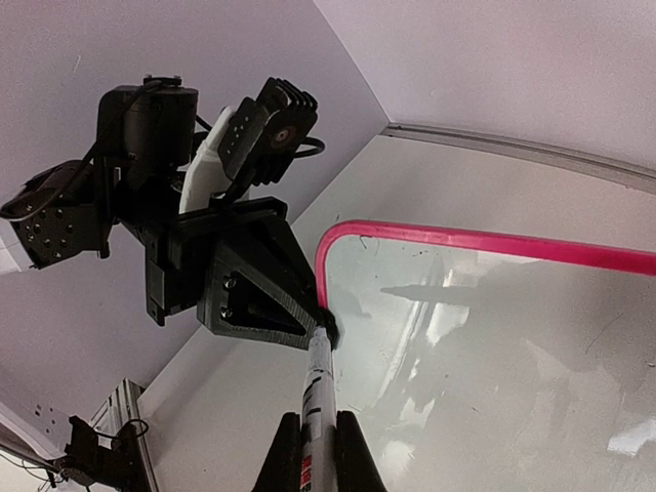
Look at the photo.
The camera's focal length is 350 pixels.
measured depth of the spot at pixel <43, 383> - 497mm
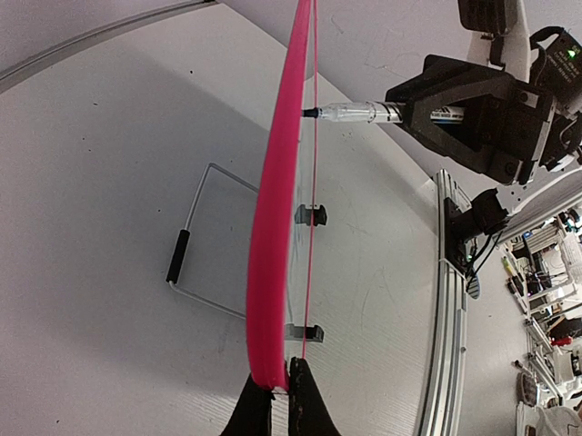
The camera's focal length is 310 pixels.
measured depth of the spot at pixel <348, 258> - 424mm
